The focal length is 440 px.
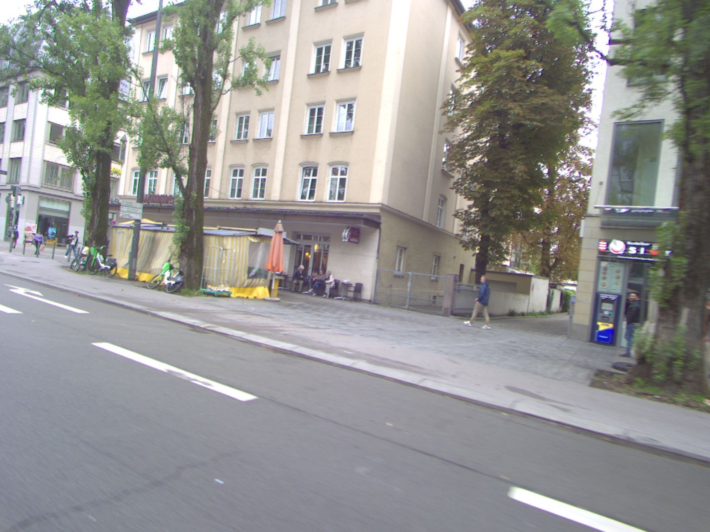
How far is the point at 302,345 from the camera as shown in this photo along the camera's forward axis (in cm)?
853

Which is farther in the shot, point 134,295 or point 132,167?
point 132,167

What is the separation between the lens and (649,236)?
14.0 m

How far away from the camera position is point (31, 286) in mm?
12581

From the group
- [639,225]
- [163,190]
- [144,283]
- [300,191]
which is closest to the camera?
[639,225]

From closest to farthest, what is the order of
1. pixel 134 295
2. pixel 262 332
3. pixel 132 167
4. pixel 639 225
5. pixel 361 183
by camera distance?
pixel 262 332, pixel 134 295, pixel 639 225, pixel 361 183, pixel 132 167

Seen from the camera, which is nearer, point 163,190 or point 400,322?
point 400,322

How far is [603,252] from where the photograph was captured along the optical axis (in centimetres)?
1474

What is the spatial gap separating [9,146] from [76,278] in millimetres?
35280

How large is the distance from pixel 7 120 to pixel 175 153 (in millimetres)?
37874

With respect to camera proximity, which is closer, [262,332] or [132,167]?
[262,332]

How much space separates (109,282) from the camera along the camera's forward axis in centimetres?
1541

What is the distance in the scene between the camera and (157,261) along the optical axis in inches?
663

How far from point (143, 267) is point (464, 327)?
41.2 ft

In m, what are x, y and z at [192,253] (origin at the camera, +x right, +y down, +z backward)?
(-5.64, -0.43, -15.31)

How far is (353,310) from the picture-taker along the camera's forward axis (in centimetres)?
1586

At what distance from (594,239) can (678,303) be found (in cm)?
738

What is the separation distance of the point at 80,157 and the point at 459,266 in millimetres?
21435

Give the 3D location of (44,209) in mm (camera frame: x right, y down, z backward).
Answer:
(-28263, -4962, -40371)

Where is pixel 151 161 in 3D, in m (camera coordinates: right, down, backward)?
(-7.36, -3.64, -16.06)

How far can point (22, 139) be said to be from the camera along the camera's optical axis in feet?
130

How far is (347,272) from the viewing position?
19997 millimetres

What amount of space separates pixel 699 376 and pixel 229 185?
2256 cm
